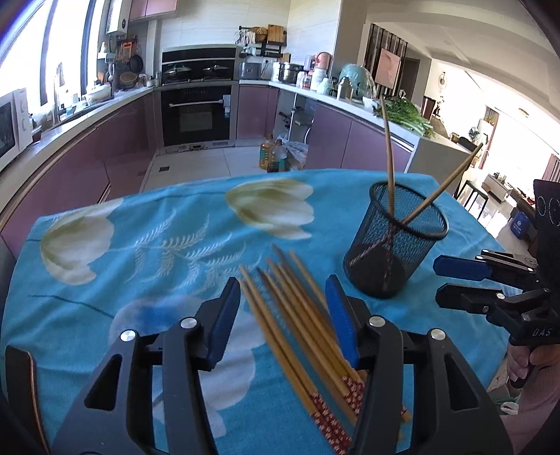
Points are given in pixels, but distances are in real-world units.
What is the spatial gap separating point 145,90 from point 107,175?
122.4 cm

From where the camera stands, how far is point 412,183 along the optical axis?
0.43 meters

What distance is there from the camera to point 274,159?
5.827 ft

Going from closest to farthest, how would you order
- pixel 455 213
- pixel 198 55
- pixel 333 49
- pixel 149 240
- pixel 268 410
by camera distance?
1. pixel 268 410
2. pixel 149 240
3. pixel 455 213
4. pixel 333 49
5. pixel 198 55

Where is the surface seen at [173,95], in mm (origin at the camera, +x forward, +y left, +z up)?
(1667, 1097, 1318)

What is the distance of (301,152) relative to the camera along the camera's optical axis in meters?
1.60

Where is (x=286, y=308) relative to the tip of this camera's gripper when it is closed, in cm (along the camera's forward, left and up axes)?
(5.8, -0.4, -4.1)

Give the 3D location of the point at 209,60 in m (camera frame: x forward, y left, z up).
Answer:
(1.790, 0.822, 1.860)

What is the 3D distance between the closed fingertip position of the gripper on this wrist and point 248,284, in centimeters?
8.4

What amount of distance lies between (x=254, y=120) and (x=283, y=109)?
1.598 ft

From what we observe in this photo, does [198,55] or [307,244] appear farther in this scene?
[198,55]

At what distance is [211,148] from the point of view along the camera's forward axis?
7.289 ft

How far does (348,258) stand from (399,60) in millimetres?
4150

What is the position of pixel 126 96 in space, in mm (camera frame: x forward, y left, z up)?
(1158, 1267, 1056)

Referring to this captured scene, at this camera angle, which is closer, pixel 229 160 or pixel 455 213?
pixel 455 213

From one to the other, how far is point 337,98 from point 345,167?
455 millimetres

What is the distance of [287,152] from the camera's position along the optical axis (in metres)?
1.77

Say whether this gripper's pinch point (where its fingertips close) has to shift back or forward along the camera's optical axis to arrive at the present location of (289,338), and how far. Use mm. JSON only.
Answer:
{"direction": "forward", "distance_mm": 36}

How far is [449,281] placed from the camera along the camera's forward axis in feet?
0.75

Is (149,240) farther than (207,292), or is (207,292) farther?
(149,240)

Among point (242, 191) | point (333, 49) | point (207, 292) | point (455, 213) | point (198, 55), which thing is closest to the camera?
point (207, 292)

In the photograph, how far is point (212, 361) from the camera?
0.207 feet

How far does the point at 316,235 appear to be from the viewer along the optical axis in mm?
272

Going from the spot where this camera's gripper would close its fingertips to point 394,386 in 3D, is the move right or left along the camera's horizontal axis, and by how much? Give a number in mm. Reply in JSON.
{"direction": "right", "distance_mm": 33}

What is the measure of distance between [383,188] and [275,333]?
176 mm

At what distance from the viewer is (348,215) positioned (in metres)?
0.31

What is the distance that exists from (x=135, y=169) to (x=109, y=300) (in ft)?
5.07
